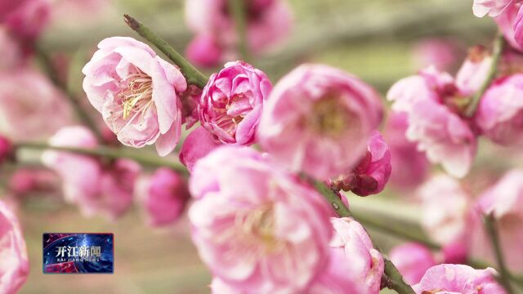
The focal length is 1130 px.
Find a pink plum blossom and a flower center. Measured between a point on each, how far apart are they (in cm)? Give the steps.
Pink plum blossom: pixel (319, 120), depth ≈ 20.4 cm
Flower center: pixel (136, 94), depth ≈ 25.2 cm
Gap in the image plane ≈ 3.9 cm
Depth gap = 25.2 − 20.4 = 4.8 cm
Total distance = √(gap in the image plane² + depth gap²) = √(3.9² + 4.8²) = 6.2 cm
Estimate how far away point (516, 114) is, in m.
0.31
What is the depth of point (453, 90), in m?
0.32
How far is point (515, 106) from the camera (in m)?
0.31
